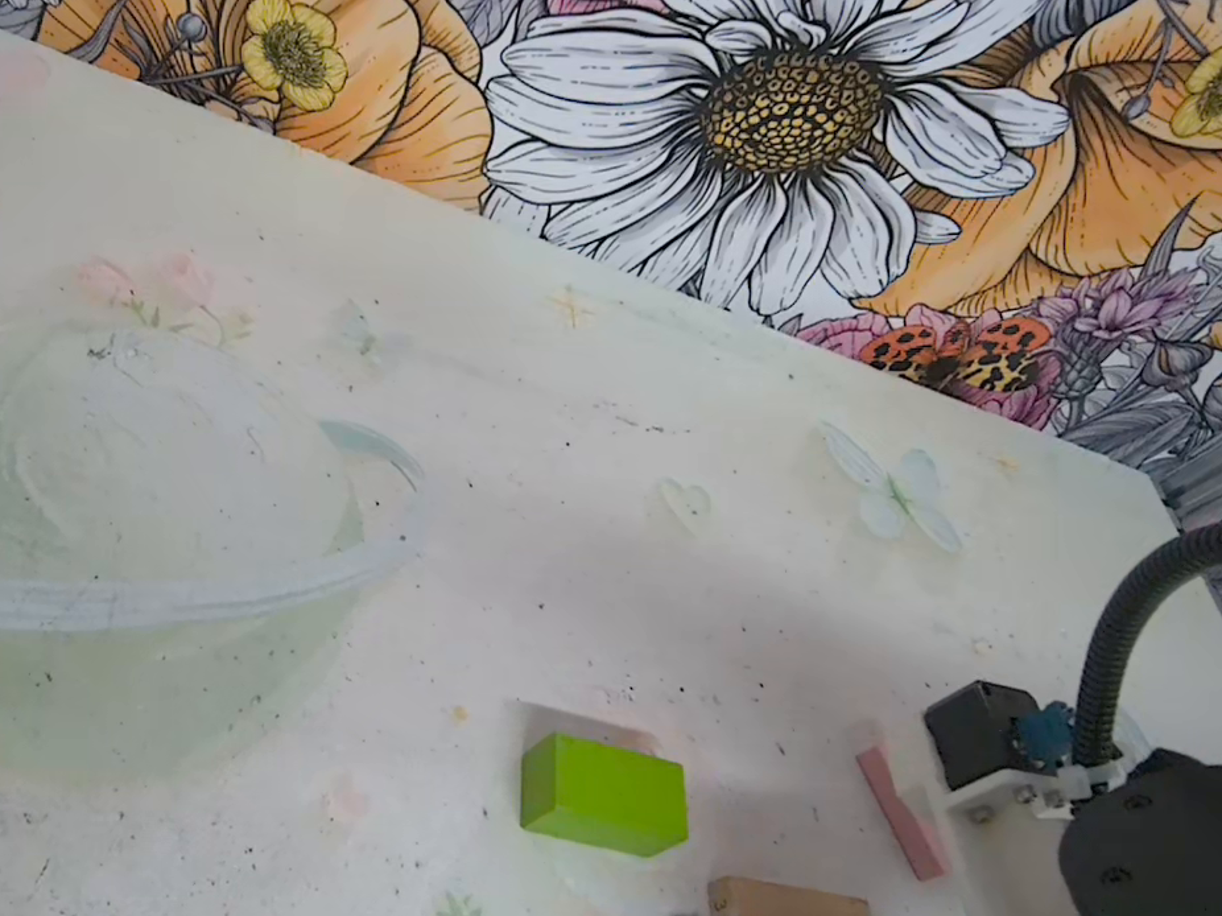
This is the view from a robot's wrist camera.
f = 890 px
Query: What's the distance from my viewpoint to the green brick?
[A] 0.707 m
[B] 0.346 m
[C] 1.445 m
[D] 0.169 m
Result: [B] 0.346 m
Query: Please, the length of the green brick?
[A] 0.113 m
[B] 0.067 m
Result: [B] 0.067 m
